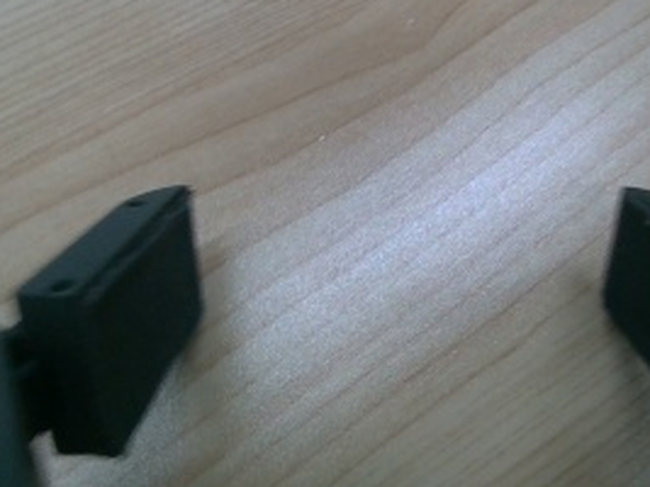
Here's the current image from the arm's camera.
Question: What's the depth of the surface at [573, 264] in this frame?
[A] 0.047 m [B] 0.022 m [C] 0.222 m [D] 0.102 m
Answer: D

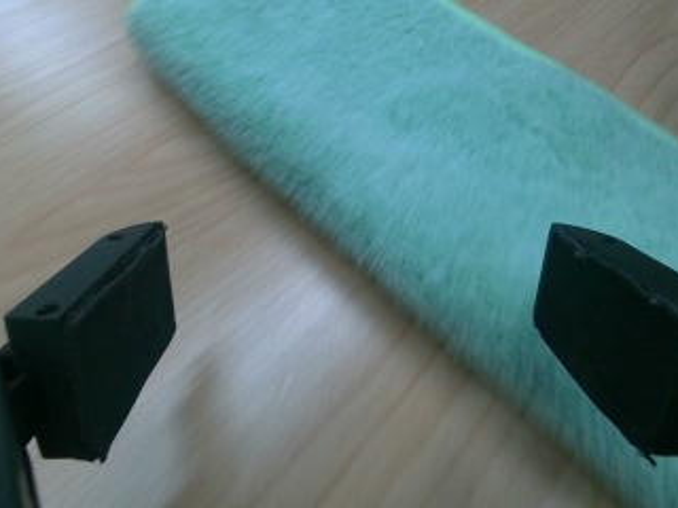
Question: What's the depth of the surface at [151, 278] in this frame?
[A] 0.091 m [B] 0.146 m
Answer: A

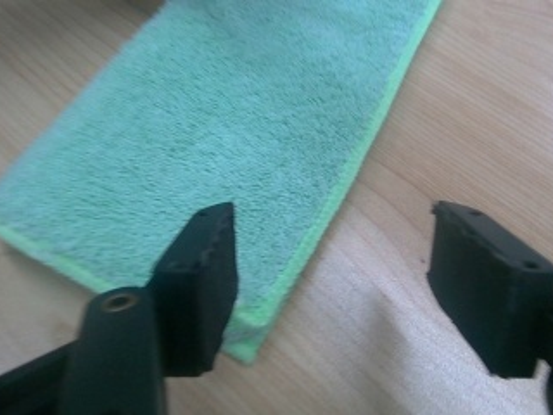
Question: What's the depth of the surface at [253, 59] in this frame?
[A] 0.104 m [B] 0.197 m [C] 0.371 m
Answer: B

